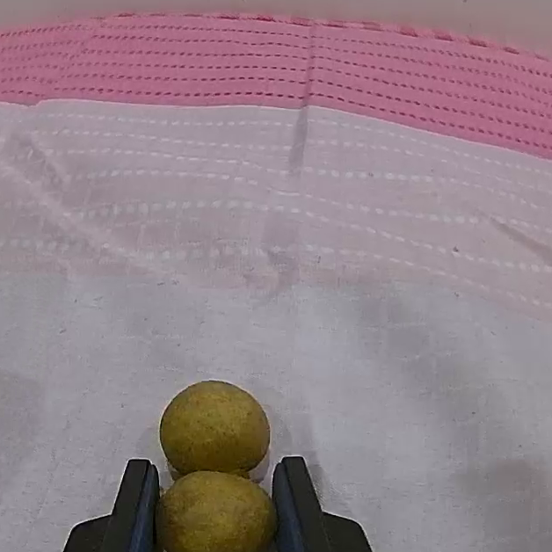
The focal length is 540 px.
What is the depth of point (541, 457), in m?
0.126
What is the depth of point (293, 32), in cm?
31.8
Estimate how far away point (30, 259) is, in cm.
18.3
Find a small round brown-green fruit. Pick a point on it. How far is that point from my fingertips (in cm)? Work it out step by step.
Where the fingertips would meet: pixel (217, 488), depth ≈ 12.9 cm
Small round brown-green fruit: pixel (213, 423), depth ≈ 11.6 cm
Ahead = object depth − fingertip depth = 11.6 − 12.9 = -1.3 cm
Right of the fingertips ≈ -0.1 cm
Down from the fingertips ≈ -1.8 cm
Straight-line distance = √(ahead² + right² + down²) = √((-1.3)² + (-0.1)² + (-1.8)²) = 2.2 cm
